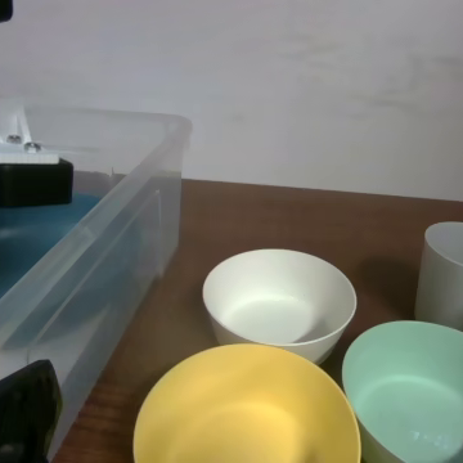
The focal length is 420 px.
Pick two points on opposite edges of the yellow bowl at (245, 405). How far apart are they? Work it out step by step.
Actual size ≈ 11.6 cm
Edges: (143, 403), (349, 403)
Apparent size = 349 − 143 = 206 px
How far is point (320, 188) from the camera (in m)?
0.619
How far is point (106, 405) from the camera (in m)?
0.282
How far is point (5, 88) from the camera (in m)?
0.592
